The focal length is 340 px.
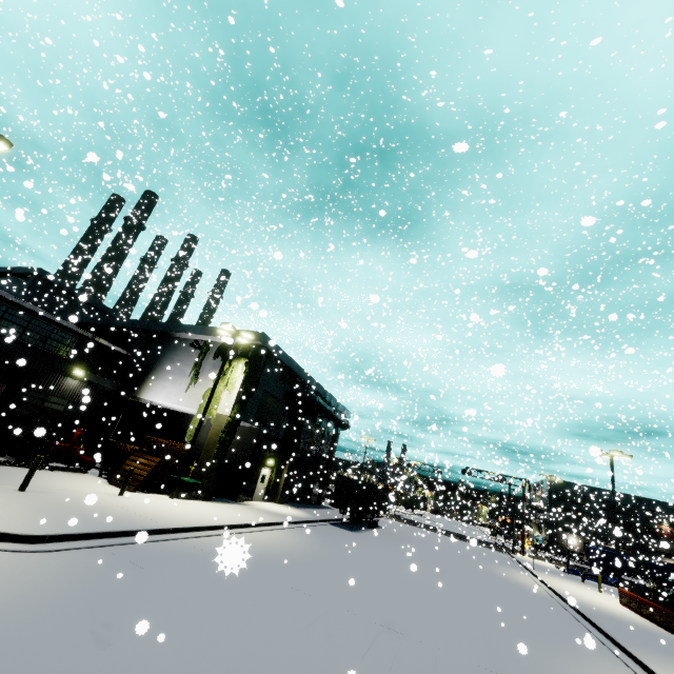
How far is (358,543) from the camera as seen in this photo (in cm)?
2067

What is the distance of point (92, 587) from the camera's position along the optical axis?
7.01 metres

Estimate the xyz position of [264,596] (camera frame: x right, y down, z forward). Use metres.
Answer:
(-1.90, 6.85, 8.89)

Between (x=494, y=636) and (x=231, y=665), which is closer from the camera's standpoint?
(x=231, y=665)

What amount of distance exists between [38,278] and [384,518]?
49948 millimetres

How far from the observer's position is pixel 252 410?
79.2ft

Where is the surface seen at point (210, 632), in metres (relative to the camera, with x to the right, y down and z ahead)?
(-2.44, 5.68, 6.48)

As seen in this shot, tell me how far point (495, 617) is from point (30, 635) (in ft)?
46.9

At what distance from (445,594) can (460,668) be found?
23.8 ft

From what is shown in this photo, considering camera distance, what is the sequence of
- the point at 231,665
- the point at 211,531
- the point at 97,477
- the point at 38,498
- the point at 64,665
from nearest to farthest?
1. the point at 64,665
2. the point at 231,665
3. the point at 38,498
4. the point at 211,531
5. the point at 97,477

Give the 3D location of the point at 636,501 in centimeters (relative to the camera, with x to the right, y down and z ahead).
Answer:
(6307, 3469, 7094)

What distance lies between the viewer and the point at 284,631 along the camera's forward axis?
7.31 meters

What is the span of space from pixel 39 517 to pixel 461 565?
79.4ft

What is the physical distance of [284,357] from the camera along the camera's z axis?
83.6ft

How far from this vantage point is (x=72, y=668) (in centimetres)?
466

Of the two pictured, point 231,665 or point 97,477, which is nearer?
point 231,665

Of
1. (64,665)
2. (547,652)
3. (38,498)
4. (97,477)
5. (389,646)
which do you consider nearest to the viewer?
(64,665)

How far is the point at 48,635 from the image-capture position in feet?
17.0

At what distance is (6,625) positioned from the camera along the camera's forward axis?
17.0 feet

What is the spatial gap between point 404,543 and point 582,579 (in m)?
17.3

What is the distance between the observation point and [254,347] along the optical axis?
21938 millimetres

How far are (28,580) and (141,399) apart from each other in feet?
72.5
